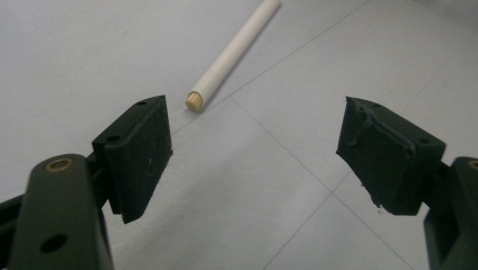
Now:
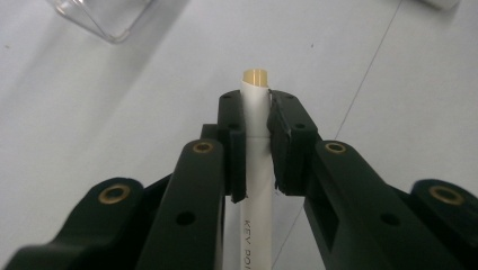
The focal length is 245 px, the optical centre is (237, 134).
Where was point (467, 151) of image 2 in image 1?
[411, 59]
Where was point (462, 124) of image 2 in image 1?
[412, 47]
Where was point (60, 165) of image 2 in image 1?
out of view
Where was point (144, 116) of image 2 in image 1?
out of view
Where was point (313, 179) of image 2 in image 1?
on the gripper
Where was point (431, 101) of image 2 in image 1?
[395, 32]
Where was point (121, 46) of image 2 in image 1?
out of view
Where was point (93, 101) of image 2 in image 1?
out of view
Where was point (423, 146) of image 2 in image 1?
[383, 49]
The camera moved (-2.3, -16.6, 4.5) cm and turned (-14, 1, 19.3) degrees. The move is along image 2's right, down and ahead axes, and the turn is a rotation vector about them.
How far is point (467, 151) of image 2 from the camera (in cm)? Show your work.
Match in image 1: (411, 59)
Lens distortion: small
With the camera's turn undone = (411, 59) rotated by (14, -1, -19.3) degrees = (380, -74)
Shift in y = -74 - 151 = -225 px
Pixels from centre = -74 - 134 = -208 px
Depth = (focal length * move down - pixels from centre * move ahead) / shift = (245 * (-16.6) - (-208) * 4.5) / (-225) = (-4067 - (-936)) / (-225) = -3131 / (-225) = 13.9 cm
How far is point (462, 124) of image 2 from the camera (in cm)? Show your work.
Match in image 1: (412, 47)
Lens distortion: small
With the camera's turn undone = (412, 47) rotated by (14, -1, -19.3) degrees = (378, -90)
Shift in y = -90 - 124 = -214 px
Pixels from centre = -90 - 134 = -224 px
Depth = (focal length * move down - pixels from centre * move ahead) / shift = (245 * (-16.6) - (-224) * 4.5) / (-214) = (-4067 - (-1008)) / (-214) = -3059 / (-214) = 14.3 cm
